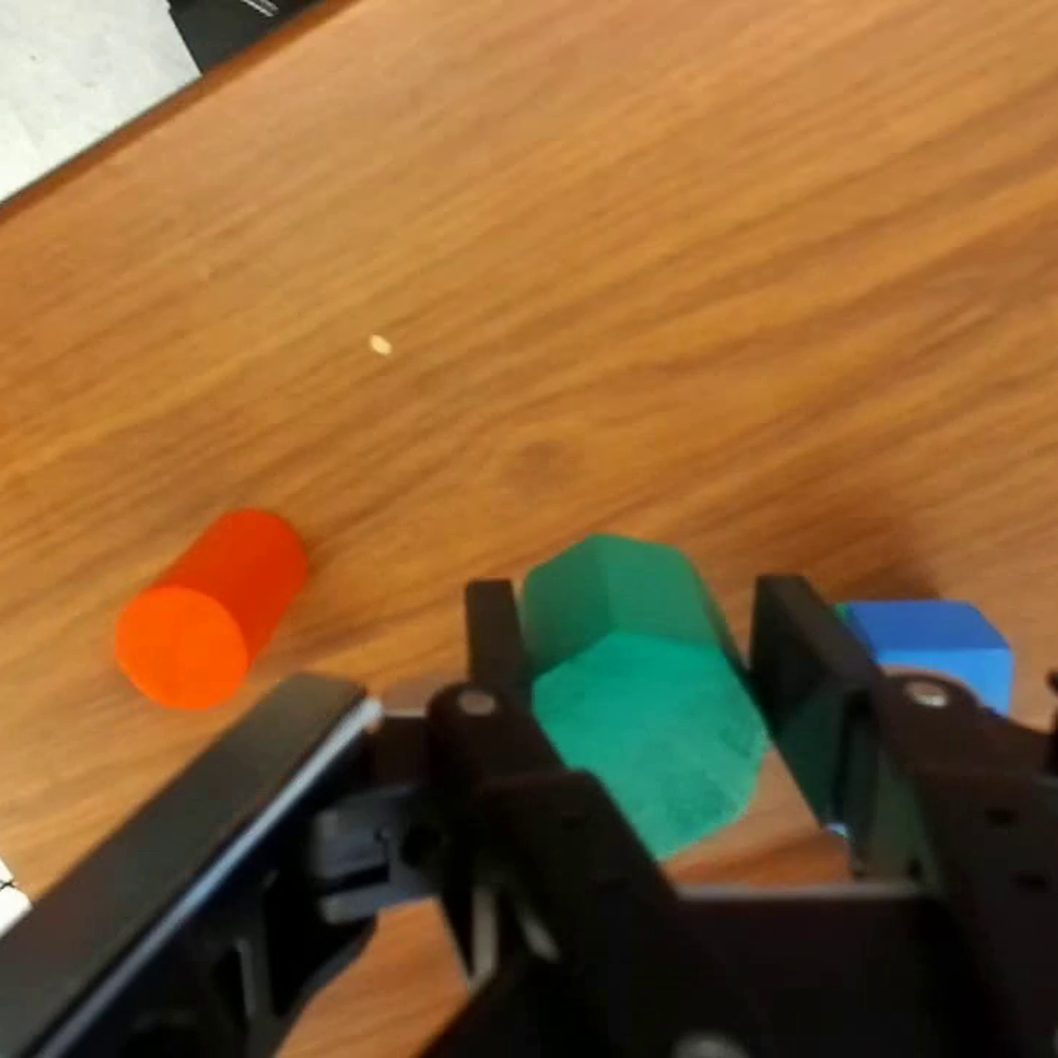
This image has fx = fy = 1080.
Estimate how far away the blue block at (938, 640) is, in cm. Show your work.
Actual size ≈ 4.1 cm
Opposite edges: (845, 604), (1013, 670)
Size in the image = √((1013 − 845)² + (670 − 604)²) = 180 px
Depth = focal length × actual size / size in the image = 1080 × 4.1 / 180 = 24.6 cm
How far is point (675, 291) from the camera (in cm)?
26.6
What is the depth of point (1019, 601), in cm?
27.8
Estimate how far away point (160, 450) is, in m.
0.295
